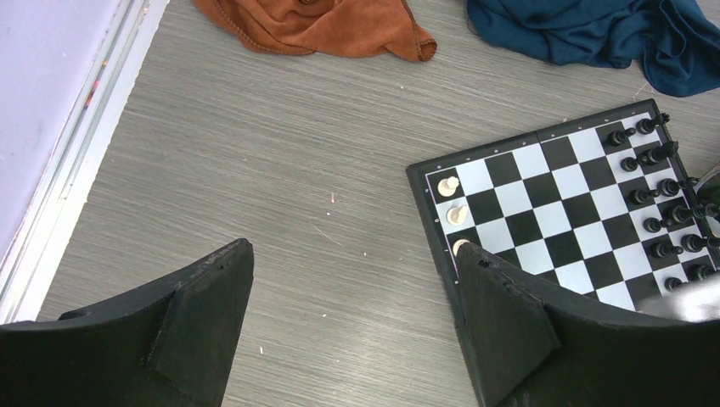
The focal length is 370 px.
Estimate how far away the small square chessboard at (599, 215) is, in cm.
38.9
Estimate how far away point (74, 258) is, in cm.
36.5
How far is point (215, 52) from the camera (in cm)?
40.3
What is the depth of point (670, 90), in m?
0.410
